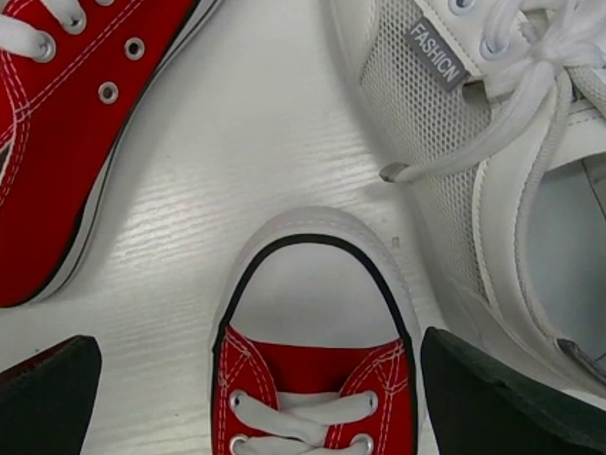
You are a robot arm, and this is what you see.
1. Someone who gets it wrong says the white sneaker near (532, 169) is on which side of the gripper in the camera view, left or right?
left
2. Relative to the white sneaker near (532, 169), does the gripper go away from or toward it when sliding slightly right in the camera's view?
toward
